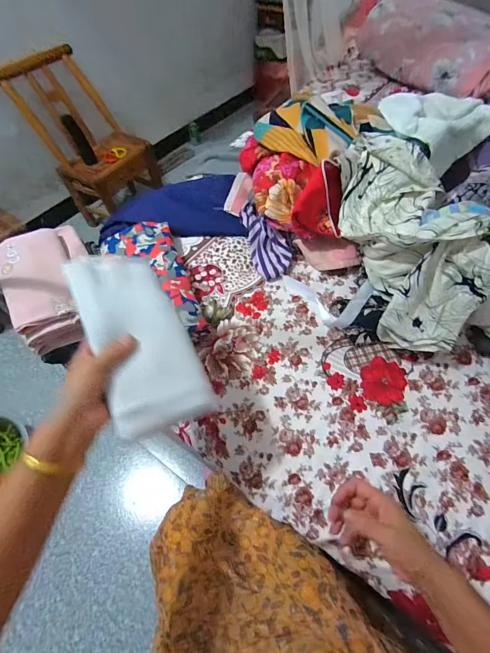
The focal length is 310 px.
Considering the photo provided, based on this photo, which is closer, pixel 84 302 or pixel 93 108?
pixel 84 302

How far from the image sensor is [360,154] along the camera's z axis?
62.4 cm

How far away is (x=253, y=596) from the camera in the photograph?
0.422 metres

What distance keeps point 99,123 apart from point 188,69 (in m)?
1.063

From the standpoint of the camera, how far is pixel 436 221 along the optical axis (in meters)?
0.492

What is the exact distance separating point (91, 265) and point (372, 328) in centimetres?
46.3

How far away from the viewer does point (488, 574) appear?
36.5 centimetres

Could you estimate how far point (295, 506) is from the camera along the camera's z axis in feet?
1.432

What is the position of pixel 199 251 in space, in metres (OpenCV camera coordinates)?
(-0.102, -0.166, 0.720)

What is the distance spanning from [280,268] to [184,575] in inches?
22.01

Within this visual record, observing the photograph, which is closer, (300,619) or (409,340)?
(300,619)

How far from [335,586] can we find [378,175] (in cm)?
68.2

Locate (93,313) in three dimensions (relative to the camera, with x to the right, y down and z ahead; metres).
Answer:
(-0.181, -0.014, 0.379)

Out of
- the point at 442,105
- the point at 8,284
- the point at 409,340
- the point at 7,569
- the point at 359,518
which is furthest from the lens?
the point at 442,105

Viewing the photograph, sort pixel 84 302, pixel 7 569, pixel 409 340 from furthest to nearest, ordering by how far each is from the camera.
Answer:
1. pixel 409 340
2. pixel 84 302
3. pixel 7 569

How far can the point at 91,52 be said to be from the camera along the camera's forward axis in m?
1.913

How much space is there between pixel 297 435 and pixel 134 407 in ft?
0.866

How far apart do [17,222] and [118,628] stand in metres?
1.346

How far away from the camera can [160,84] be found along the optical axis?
2.129 m

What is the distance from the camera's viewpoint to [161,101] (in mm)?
2180

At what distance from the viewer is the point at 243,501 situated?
477 mm

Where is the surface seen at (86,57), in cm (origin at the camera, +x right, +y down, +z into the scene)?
(-91.3, -154.6, 191.9)

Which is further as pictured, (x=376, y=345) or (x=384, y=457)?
(x=376, y=345)
